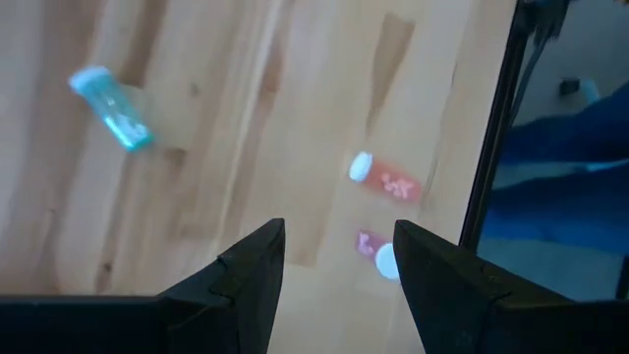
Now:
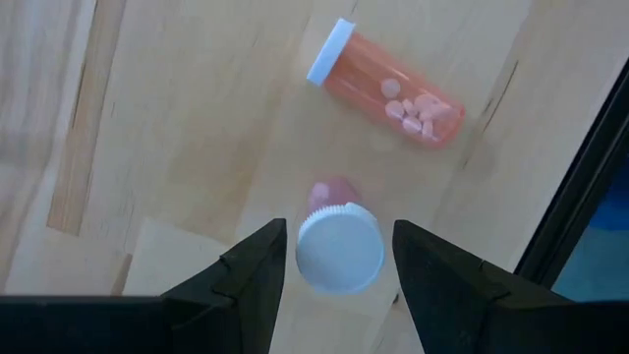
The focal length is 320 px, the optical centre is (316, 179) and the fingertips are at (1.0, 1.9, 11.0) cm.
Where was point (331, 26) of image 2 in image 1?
[356, 152]
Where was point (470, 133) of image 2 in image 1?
[423, 193]
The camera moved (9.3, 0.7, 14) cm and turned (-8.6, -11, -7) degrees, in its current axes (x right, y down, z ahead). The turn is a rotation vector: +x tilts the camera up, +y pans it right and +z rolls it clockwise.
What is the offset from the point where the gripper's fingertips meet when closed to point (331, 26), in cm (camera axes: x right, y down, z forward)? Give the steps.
Same point in image 1: (356, 152)
Lens distortion: small
Corrected for the turn = (356, 152) rotated by (8.6, 11, 7) degrees = (429, 110)
Disparity in x = 429 - 331 = 98 px
Pixels from centre = 429 - 316 = 113 px
Depth = (focal length * move right - pixels from centre * move ahead) / disparity = (320 * 9.3 - 113 * 14) / 98 = (2976 - 1582) / 98 = 1394 / 98 = 14.2 cm
Right of the camera = (x - centre x) * depth / focal length = (331 - 316) * 14.2 / 320 = 0.7 cm
Down from the camera = (y - centre y) * depth / focal length = (26 - 179) * 14.2 / 320 = -6.8 cm
Offset = (right, down, depth) - fingertips = (0.7, -6.8, 14.2) - (1.0, 1.9, 11.0) = (-0.3, -8.7, 3.2) cm
Between the fingers? no
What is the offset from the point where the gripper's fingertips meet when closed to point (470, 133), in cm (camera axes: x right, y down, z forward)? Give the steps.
Same point in image 1: (423, 193)
Lens distortion: small
Corrected for the turn = (423, 193) rotated by (8.6, 11, 7) degrees = (497, 162)
Disparity in y = 162 - 133 = 29 px
Pixels from centre = 162 - 179 = -17 px
Depth = (focal length * move down - pixels from centre * move ahead) / disparity = (320 * 0.7 - (-17) * 14) / 29 = (224 - (-238)) / 29 = 462 / 29 = 15.9 cm
Right of the camera = (x - centre x) * depth / focal length = (470 - 316) * 15.9 / 320 = 7.7 cm
Down from the camera = (y - centre y) * depth / focal length = (133 - 179) * 15.9 / 320 = -2.3 cm
Offset = (right, down, depth) - fingertips = (7.7, -2.3, 15.9) - (1.0, 1.9, 11.0) = (6.7, -4.2, 4.9) cm
Between the fingers? no
